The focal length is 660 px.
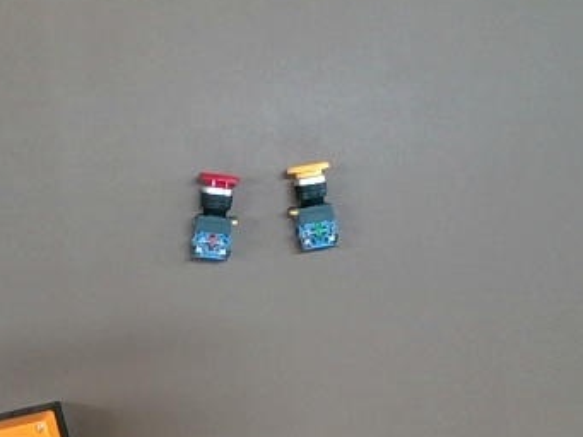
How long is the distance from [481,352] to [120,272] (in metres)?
0.353

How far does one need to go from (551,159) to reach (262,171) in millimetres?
271

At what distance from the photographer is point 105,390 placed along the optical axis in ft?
1.982

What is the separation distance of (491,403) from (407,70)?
1.074 ft

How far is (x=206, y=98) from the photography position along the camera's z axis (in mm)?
613

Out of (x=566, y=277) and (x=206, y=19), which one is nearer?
(x=206, y=19)

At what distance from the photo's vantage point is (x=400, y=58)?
63.4cm

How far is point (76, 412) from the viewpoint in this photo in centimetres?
60.1

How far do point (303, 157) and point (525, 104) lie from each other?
0.211m

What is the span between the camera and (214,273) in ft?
2.021

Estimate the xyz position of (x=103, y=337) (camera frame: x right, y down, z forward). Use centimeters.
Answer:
(-17.8, 11.2, 60.4)

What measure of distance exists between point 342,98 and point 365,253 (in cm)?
14.4

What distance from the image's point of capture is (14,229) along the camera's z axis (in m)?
0.593

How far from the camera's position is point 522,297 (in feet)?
2.138

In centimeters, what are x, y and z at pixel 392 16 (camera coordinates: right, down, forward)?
(8.9, -18.1, 63.2)

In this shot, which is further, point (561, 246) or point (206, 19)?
point (561, 246)

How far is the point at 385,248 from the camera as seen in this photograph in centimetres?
63.5

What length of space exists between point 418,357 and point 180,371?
0.228m

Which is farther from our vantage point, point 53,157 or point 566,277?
point 566,277

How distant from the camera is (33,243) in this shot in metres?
0.595

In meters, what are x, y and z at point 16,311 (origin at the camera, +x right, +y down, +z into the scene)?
(-0.258, 0.087, 0.593)
